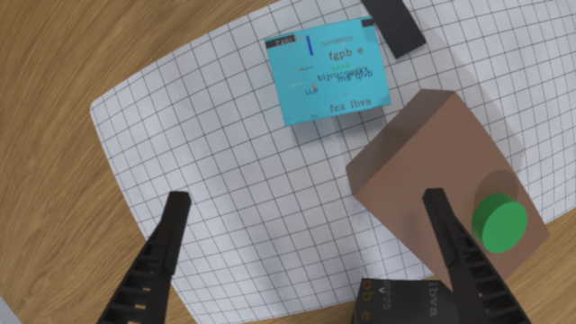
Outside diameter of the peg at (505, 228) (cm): 3.7 cm
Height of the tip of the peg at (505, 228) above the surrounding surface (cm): 1.8 cm
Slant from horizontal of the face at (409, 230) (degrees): 0°
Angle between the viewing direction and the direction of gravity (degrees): 16°
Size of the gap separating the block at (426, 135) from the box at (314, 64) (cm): 1.6 cm
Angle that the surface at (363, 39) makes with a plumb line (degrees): 90°
